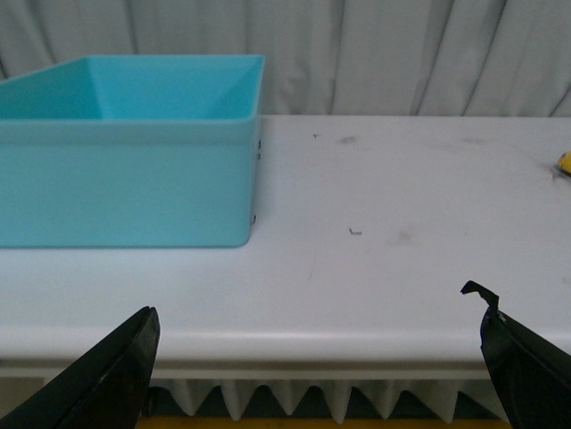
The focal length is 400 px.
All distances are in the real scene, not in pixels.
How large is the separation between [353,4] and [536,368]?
1.924 ft

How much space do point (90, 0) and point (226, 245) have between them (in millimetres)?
440

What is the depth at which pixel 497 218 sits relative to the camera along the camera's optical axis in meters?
0.420

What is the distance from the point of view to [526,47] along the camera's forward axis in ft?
2.004

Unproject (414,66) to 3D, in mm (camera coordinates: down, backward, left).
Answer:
(-227, -614, -198)

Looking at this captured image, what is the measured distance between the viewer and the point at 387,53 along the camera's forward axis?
601mm

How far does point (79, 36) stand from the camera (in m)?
0.575

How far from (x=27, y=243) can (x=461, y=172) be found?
1.647 ft

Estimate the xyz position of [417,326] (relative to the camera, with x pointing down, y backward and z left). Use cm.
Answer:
(8.0, -28.2, -9.4)

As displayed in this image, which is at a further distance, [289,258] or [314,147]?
[314,147]

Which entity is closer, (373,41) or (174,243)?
(174,243)

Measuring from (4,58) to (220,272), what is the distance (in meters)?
0.531

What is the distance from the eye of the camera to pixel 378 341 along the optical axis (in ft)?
0.892

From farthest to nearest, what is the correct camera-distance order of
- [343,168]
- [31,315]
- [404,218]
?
1. [343,168]
2. [404,218]
3. [31,315]

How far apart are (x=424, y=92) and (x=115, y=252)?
1.750ft

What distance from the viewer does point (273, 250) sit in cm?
35.4

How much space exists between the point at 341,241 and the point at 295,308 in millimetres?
100

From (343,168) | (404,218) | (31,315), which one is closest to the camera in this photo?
(31,315)

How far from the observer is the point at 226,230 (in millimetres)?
341

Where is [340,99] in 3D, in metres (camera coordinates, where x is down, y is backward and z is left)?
(-0.181, -0.632, -0.087)

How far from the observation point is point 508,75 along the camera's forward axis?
24.75 inches

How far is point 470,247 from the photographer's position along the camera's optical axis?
372 mm

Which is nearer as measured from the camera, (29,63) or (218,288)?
(218,288)
